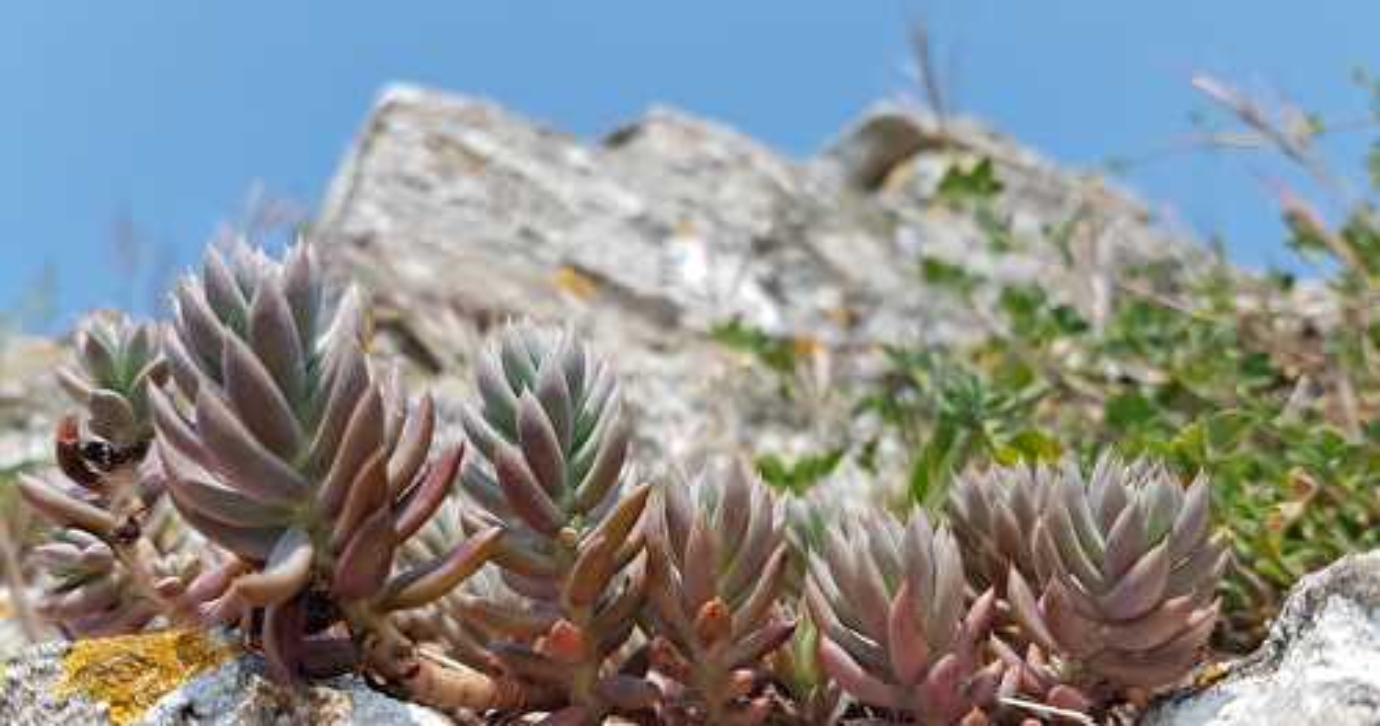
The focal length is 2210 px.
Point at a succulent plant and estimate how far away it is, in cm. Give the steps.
Position in the image: (302, 465)
Edges: (213, 249), (385, 674)
Size in pixels = √((385 − 213)² + (674 − 249)²) = 458 px
Real size ≈ 7.6 cm
Distance from the camera = focal length × real size ÷ size in pixels = 2210 × 7.6 ÷ 458 = 36.7 cm
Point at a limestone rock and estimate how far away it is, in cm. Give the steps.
Position in the image: (691, 252)
Edges: (327, 244), (1188, 252)
Size in pixels = √((1188 − 327)² + (252 − 244)²) = 861 px
Real size ≈ 44.4 cm
Distance from the camera = focal length × real size ÷ size in pixels = 2210 × 44.4 ÷ 861 = 114.0 cm
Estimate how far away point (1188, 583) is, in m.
0.39
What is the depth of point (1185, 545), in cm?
38.7
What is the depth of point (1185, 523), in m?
0.39
